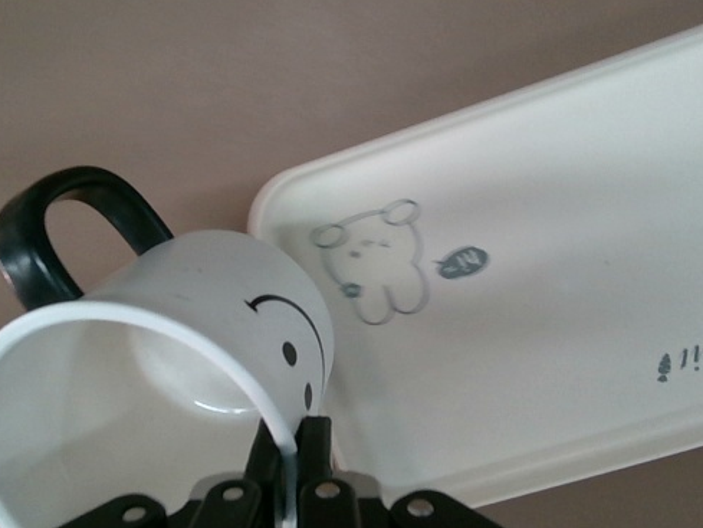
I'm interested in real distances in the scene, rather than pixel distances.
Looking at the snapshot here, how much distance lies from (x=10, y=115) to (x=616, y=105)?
1.065ft

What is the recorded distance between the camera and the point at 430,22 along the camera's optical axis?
0.925 feet

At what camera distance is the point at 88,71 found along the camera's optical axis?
28.9 centimetres

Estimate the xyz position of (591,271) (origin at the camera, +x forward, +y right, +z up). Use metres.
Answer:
(0.309, 0.131, -0.004)

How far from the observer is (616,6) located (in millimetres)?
279

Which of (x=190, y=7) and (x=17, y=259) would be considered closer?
(x=17, y=259)

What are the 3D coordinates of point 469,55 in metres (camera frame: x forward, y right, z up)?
(0.285, 0.061, 0.108)

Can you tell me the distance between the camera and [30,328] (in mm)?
131

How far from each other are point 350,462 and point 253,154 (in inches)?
7.38

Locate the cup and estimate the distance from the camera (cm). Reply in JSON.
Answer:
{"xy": [176, 376], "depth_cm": 22.4}

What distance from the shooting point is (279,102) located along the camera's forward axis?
0.958ft

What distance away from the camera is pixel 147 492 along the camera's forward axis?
0.601 ft

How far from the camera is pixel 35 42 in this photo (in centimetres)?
28.6

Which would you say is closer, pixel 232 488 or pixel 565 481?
pixel 232 488

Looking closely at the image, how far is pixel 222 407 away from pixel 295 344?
0.288 ft

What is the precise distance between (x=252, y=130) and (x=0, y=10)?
0.148 metres

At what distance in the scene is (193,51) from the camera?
286 mm

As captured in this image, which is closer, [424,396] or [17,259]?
[17,259]
